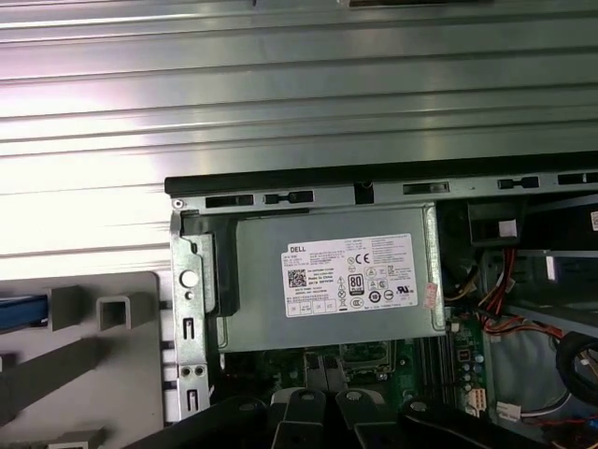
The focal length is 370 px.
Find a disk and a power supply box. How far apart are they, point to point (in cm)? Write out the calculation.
Disk: pixel (19, 311), depth ≈ 29.2 cm
Power supply box: pixel (332, 285), depth ≈ 21.5 cm
Difference across the image ≈ 24.6 cm
Depth difference = 29.2 - 21.5 = 7.7 cm
Total distance = sqrt(difference across the image^2 + depth difference^2) = sqrt(24.6^2 + 7.7^2) = 25.8 cm
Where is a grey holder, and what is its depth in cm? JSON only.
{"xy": [131, 392], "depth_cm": 35.5}
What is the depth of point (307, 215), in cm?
21.5
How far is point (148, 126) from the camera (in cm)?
37.6
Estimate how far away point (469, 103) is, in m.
0.383
